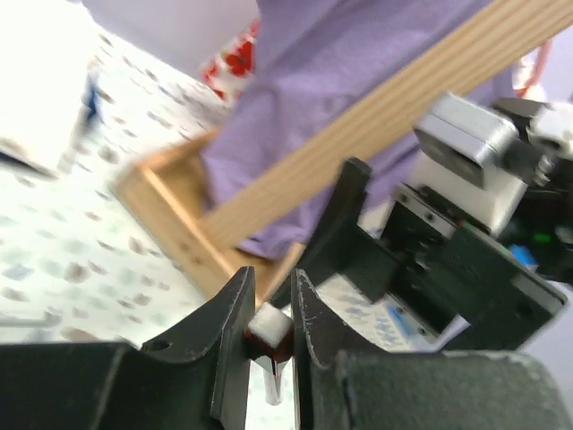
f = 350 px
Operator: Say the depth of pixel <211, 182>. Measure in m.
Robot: 0.452 m
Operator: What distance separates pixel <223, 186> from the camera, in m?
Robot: 0.455 m
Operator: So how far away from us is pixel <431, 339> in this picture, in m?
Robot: 0.233 m
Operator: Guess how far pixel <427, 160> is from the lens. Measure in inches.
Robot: 8.0 in
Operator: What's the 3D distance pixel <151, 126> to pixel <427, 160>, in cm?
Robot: 43.3 cm
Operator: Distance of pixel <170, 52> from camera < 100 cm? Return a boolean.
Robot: True
